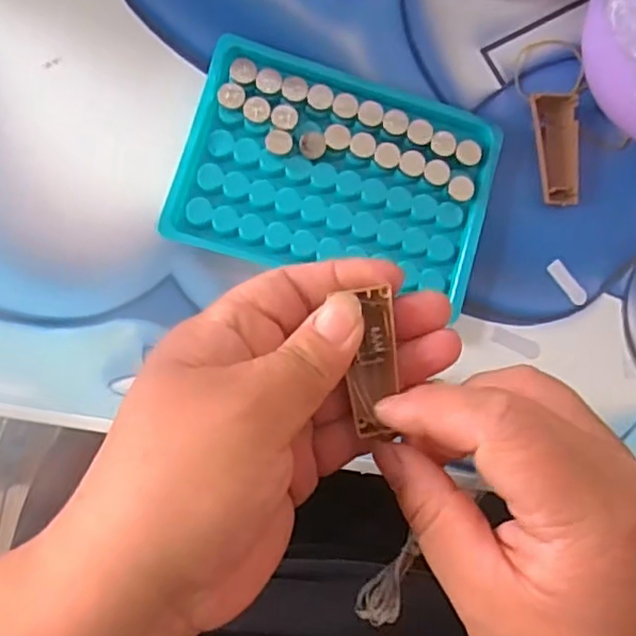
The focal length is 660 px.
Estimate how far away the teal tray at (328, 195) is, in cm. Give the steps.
Opposite edges: (189, 134), (484, 219)
Physical span ≈ 13.3 cm
Span in pixels = sqrt((484 - 189)^2 + (219 - 134)^2) = 307 px
Depth = focal length * physical span / span in pixels = 660 * 13.3 / 307 = 28.6 cm
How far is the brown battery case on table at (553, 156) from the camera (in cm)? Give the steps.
Opposite edges: (552, 93), (558, 206)
Physical span ≈ 5.1 cm
Span in pixels = sqrt((558 - 552)^2 + (206 - 93)^2) = 113 px
Depth = focal length * physical span / span in pixels = 660 * 5.1 / 113 = 29.8 cm
